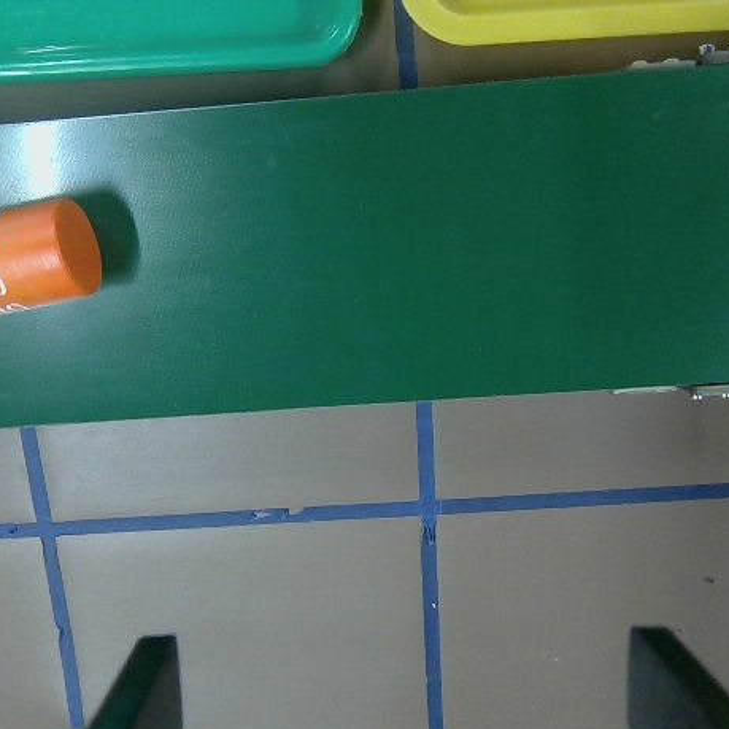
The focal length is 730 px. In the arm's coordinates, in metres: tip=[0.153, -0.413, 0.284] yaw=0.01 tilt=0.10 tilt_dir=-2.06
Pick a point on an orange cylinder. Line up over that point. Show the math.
Orange cylinder: pixel (11, 261)
Where the gripper would land: (388, 392)
Gap right in the image ≈ -0.172 m
Gap up in the image ≈ 0.084 m
Image right, in the arm's axes = (cos(yaw), sin(yaw)) = (cos(0.01), sin(0.01)) = (1.000, 0.010)
Image up, in the arm's axes = (-sin(yaw), cos(yaw)) = (-0.010, 1.000)
Move = gap right · image right + gap up · image up = -0.172 · (1.000, 0.010) + 0.084 · (-0.010, 1.000) = (-0.173, 0.082) m
New position = tip + move = (0.153, -0.413) + (-0.173, 0.082) = (-0.020, -0.331) m
Distance to move = √((-0.173)² + 0.082²) = 0.191 m
Lined up before moving (within 0.02 m)? 0.191 ≥ 0.02, so no
